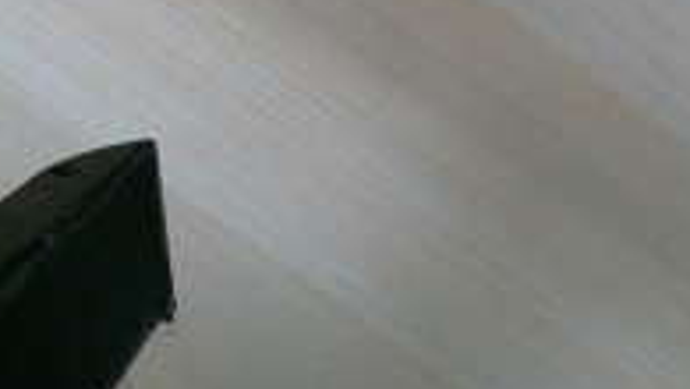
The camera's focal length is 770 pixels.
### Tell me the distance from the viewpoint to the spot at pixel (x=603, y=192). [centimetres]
17.9 centimetres.

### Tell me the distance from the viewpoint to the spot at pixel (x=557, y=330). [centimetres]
18.7 centimetres.

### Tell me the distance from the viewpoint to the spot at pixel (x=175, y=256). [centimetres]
19.9 centimetres.

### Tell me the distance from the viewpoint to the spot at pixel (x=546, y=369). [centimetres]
18.9 centimetres.

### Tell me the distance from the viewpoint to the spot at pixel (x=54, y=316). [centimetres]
7.5 centimetres.

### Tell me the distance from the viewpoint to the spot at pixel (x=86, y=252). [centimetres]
7.9 centimetres.

